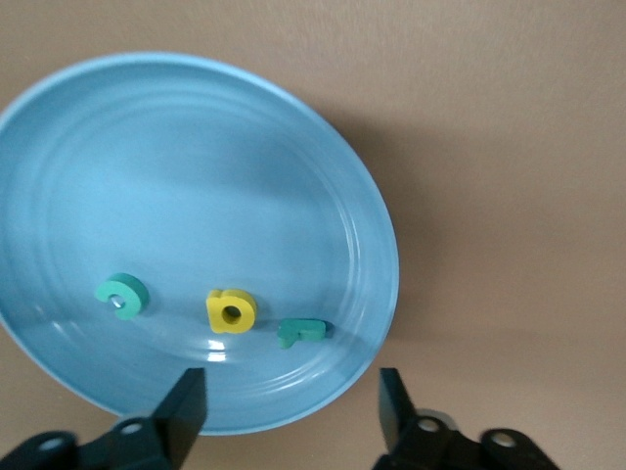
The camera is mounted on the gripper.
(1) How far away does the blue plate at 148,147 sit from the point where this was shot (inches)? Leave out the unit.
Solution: 6.8
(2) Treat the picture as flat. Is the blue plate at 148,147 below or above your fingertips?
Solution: above
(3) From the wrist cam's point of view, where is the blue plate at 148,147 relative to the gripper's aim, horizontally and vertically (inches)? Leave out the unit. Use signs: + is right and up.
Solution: [-2.6, 4.1]
